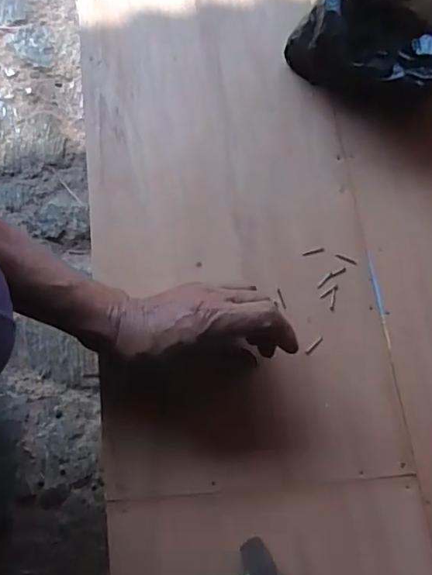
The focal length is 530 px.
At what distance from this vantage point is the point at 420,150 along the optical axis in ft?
1.792

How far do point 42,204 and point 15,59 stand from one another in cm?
21.3

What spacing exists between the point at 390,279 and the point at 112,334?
276mm

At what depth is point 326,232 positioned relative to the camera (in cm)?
52.3

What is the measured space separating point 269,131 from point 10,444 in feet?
1.357

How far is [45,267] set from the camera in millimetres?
394

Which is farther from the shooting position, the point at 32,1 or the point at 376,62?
the point at 32,1

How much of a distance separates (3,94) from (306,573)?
0.600 m

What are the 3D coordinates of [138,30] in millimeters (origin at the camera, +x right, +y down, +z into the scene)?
(-89, -283, 559)

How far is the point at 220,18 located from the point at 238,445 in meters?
0.442

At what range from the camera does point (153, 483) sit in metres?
0.445

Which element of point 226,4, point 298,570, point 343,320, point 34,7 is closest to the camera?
point 298,570

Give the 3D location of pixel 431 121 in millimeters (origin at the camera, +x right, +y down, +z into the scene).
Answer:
(202, -164, 546)

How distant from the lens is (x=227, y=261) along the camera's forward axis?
50.3cm

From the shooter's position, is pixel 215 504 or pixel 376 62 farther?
pixel 376 62

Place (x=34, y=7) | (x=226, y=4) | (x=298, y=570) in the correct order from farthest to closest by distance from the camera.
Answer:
(x=34, y=7), (x=226, y=4), (x=298, y=570)

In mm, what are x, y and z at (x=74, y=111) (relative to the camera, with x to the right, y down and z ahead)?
(-183, -224, 640)

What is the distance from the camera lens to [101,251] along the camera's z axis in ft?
1.612

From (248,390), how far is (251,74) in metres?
0.325

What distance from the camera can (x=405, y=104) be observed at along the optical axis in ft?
1.794

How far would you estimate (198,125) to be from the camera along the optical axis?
537 mm

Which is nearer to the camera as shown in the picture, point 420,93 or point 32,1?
point 420,93

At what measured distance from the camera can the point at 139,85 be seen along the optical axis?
1.769 feet
